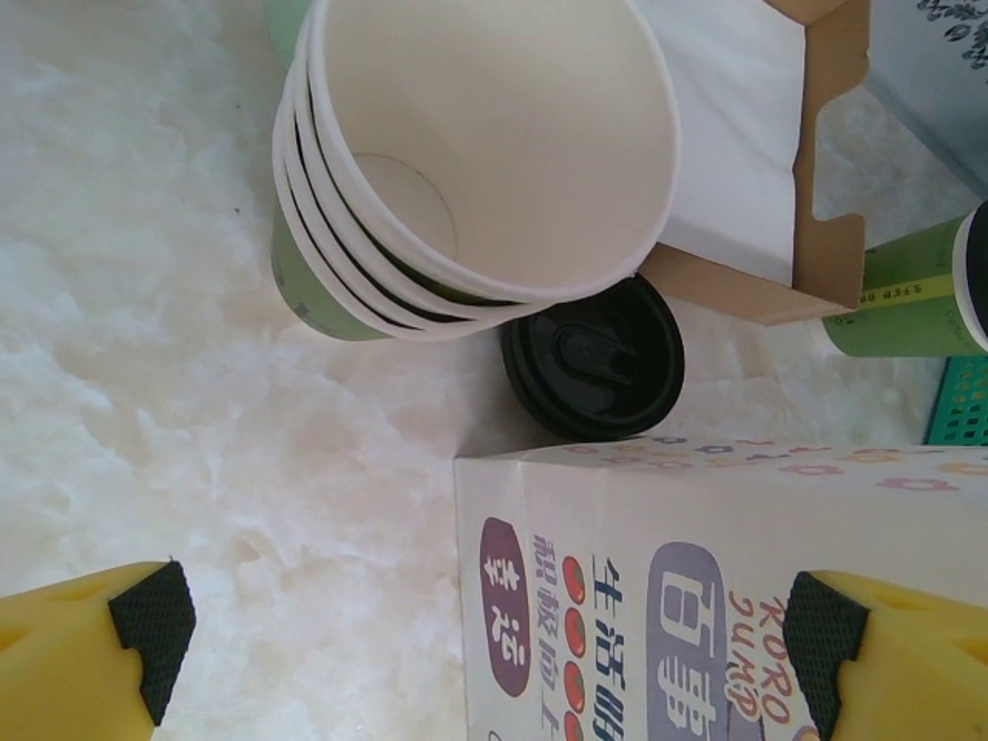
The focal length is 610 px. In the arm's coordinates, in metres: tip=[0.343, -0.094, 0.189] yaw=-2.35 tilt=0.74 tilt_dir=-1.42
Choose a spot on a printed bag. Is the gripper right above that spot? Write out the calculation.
Printed bag: at (724, 588)
Going straight down, the gripper lands at: (281, 503)
Error right in the picture ≈ 0.073 m
Error up in the picture ≈ -0.010 m
Picture right, in the arm's axes = (cos(yaw), sin(yaw)) = (cos(-2.35), sin(-2.35)) = (-0.703, -0.711)
Picture up, in the arm's axes = (-sin(yaw), cos(yaw)) = (0.711, -0.703)
Move = error right * picture right + error up * picture up = 0.073 * (-0.703, -0.711) + (-0.010) * (0.711, -0.703) = (-0.058, -0.045) m
Goal = tip + move = (0.343, -0.094) + (-0.058, -0.045) = (0.285, -0.139) m
Distance to move = sqrt((-0.058)^2 + (-0.045)^2) = 0.073 m
Lined up (within 0.02 m)? 0.073 >= 0.02, so no
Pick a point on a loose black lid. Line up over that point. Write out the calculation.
Loose black lid: at (595, 357)
Going straight down, the gripper lands at: (281, 503)
Error right in the picture ≈ 0.140 m
Error up in the picture ≈ 0.066 m
Picture right, in the arm's axes = (cos(yaw), sin(yaw)) = (cos(-2.35), sin(-2.35)) = (-0.703, -0.711)
Picture up, in the arm's axes = (-sin(yaw), cos(yaw)) = (0.711, -0.703)
Move = error right * picture right + error up * picture up = 0.140 * (-0.703, -0.711) + 0.066 * (0.711, -0.703) = (-0.051, -0.146) m
Goal = tip + move = (0.343, -0.094) + (-0.051, -0.146) = (0.292, -0.240) m
Distance to move = sqrt((-0.051)^2 + (-0.146)^2) = 0.155 m
Lined up before moving (within 0.02 m)? 0.155 >= 0.02, so no
